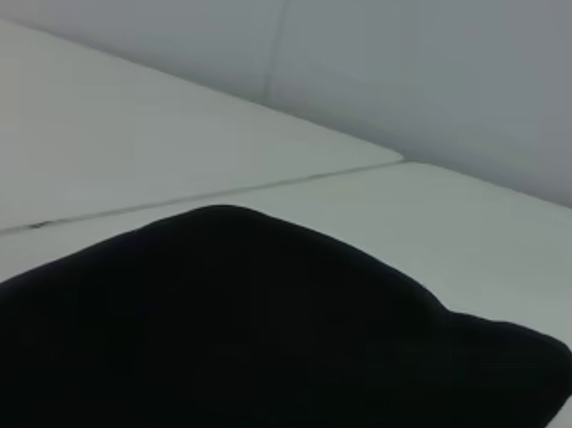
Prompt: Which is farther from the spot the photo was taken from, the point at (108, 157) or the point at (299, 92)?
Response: the point at (299, 92)

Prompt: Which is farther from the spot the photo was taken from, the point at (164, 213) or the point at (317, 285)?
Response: the point at (164, 213)

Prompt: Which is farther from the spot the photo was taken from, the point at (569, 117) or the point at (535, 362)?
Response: the point at (569, 117)

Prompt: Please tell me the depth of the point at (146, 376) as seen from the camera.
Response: 43.0 centimeters

